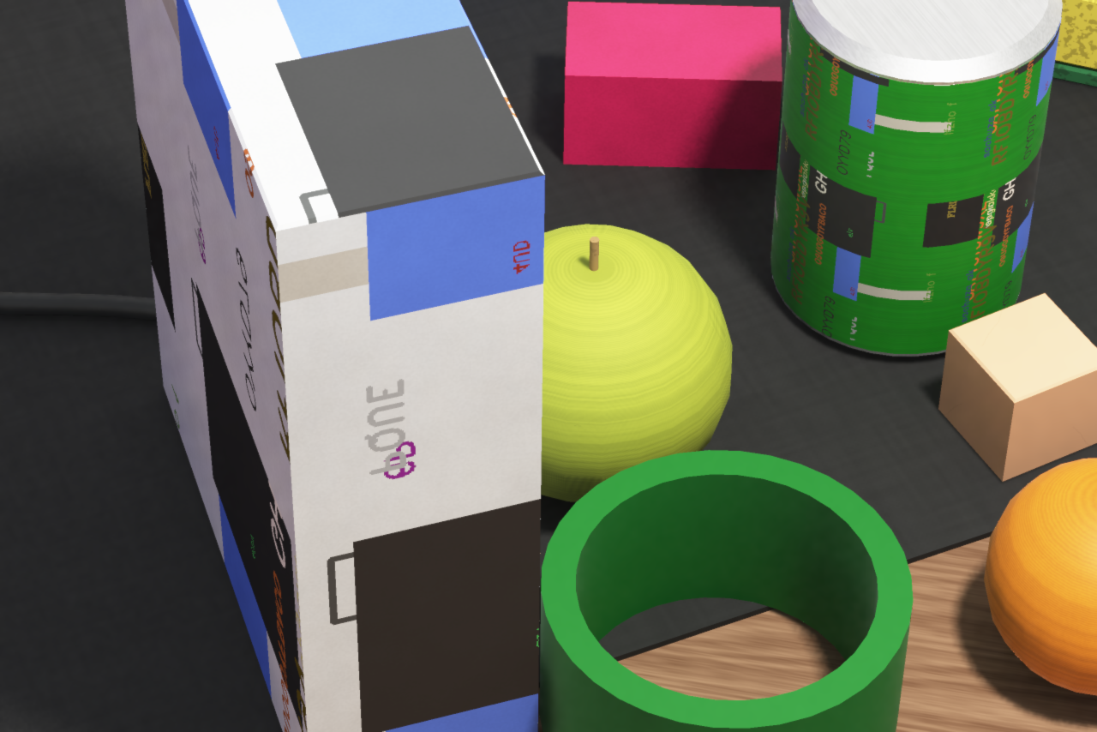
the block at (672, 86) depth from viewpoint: 1.004 m
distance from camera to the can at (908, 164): 0.911 m
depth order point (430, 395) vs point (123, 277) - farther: point (123, 277)
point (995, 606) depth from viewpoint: 0.866 m
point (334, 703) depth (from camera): 0.817 m
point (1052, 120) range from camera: 1.044 m
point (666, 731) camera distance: 0.812 m
